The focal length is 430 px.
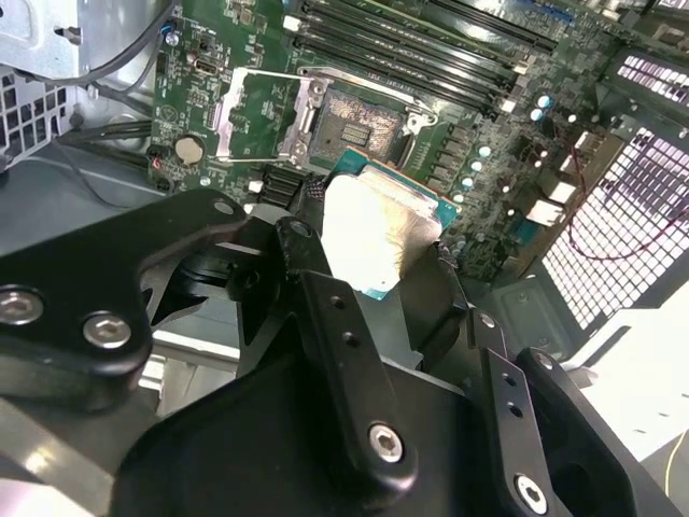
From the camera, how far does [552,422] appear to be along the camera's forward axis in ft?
0.324

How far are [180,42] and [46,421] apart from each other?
0.282m

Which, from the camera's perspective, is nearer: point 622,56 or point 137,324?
point 137,324

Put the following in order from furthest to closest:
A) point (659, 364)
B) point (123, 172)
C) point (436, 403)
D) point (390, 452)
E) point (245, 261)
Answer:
point (659, 364) > point (123, 172) > point (245, 261) > point (436, 403) > point (390, 452)

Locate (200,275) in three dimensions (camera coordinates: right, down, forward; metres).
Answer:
(-0.035, 0.005, 0.104)

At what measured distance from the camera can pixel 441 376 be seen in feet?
0.337

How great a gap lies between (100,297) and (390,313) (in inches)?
10.38

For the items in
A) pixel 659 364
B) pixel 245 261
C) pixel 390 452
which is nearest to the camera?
pixel 390 452

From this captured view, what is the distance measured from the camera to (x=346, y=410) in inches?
2.50

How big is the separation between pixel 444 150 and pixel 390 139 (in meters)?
0.041

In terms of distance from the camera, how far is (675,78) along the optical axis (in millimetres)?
225

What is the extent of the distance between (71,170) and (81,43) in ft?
0.467

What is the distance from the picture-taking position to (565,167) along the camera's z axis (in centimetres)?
30.5

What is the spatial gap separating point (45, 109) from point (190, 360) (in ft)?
0.659

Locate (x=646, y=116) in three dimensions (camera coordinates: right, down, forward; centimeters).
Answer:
(18.8, -8.6, 26.1)

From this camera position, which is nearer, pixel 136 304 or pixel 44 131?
pixel 136 304

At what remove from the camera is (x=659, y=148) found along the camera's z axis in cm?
24.8

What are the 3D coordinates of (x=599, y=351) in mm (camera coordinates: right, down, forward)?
(150, 55, 247)

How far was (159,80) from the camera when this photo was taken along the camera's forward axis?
0.955 ft

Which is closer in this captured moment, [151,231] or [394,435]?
[394,435]

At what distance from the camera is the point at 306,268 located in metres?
0.097

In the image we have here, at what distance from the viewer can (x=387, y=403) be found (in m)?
0.068

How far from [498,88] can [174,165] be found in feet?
0.791
